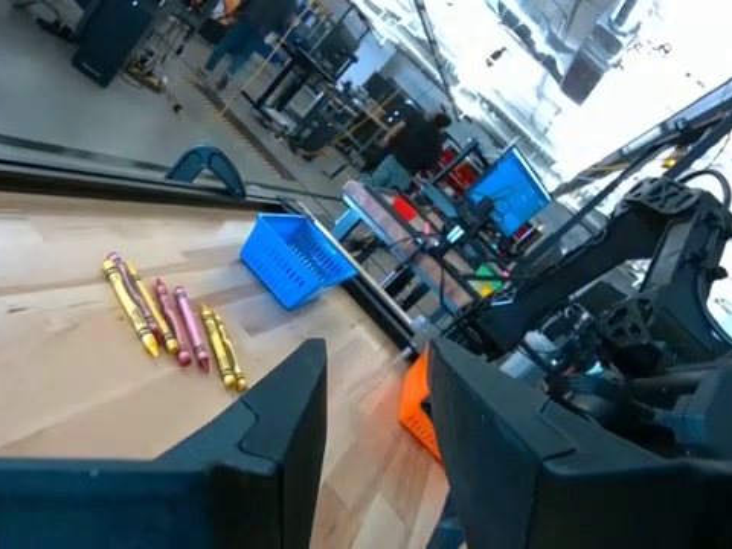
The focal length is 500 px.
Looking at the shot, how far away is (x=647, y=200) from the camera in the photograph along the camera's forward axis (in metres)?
0.55

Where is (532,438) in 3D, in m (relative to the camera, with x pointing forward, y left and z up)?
(0.065, -0.022, -0.021)

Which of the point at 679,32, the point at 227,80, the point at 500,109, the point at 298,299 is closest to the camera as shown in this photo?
the point at 298,299

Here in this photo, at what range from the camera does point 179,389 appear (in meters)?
0.34

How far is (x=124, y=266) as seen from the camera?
38.2 cm

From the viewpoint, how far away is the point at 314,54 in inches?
173.67

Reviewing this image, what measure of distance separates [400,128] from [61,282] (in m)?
4.16

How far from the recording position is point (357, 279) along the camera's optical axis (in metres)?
0.81

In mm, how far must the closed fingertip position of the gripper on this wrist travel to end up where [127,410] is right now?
244

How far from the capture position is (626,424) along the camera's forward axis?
33.2 centimetres

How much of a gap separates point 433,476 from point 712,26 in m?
3.61

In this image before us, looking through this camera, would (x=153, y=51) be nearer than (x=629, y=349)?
No

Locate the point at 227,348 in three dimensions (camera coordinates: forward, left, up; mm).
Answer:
(412, 117, -63)

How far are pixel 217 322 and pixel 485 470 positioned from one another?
1.262 ft

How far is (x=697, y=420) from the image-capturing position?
0.28 meters

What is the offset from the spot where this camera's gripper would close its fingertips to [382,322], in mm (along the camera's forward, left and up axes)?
(669, -20, -55)

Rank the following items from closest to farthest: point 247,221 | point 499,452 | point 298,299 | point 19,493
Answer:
point 19,493 → point 499,452 → point 298,299 → point 247,221

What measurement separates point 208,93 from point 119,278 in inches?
189.30

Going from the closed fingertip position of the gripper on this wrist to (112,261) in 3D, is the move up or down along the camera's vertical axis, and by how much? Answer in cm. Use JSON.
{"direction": "up", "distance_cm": 3.0}

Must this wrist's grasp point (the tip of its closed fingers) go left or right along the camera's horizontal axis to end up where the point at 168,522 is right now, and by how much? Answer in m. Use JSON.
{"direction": "left", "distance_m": 0.018}

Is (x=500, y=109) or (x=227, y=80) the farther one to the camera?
(x=227, y=80)

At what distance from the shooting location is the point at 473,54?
422.0cm

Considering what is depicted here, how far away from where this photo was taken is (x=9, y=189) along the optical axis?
1.162 ft

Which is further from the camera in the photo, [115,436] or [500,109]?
[500,109]

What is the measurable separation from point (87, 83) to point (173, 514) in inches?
138.47

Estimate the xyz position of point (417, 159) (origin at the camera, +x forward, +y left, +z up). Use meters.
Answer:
(4.095, -0.412, 0.945)

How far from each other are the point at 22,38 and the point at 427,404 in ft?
10.66
